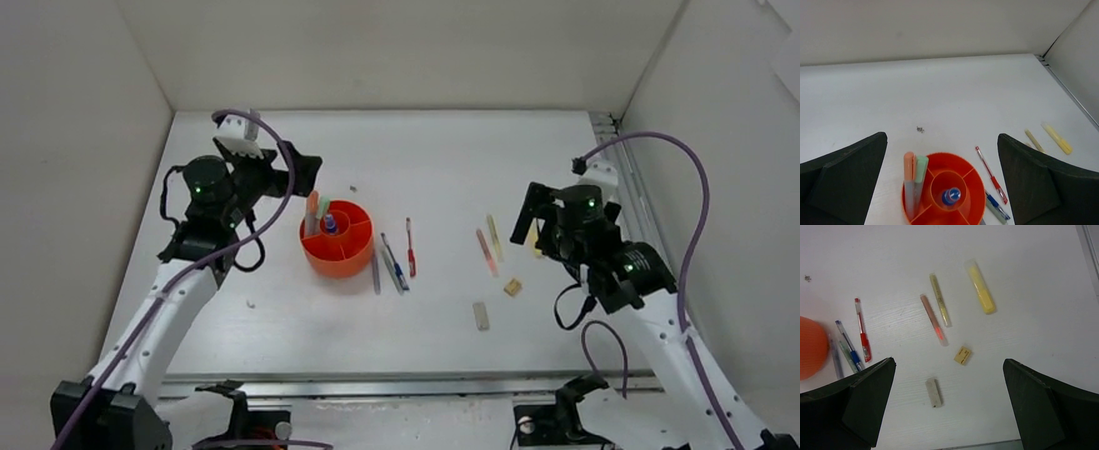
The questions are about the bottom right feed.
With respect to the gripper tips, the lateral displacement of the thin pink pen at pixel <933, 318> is 3.1 cm to the left.
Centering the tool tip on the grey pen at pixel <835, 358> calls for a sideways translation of 25.8 cm to the left.
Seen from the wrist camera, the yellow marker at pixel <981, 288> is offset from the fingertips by 6.4 cm to the right.
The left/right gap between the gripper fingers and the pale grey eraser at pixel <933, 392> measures 2.9 cm to the left.
